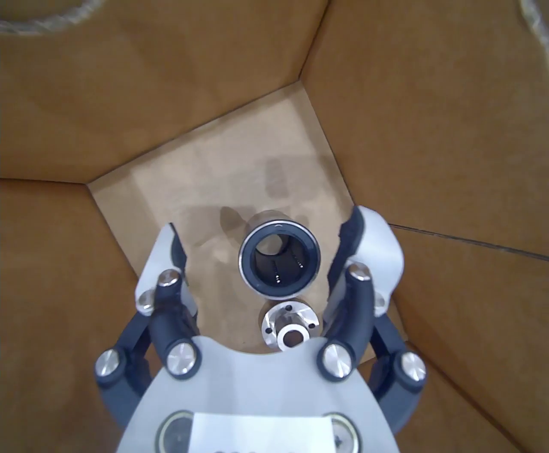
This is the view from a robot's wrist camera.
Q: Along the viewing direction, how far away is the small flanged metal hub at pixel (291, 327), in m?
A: 0.176 m
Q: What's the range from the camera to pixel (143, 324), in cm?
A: 8.0 cm
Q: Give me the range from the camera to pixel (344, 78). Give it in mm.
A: 124 mm
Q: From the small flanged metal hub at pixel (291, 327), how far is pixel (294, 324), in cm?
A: 0.4 cm
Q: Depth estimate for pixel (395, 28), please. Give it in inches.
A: 3.1 in
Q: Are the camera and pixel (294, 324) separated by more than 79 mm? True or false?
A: true
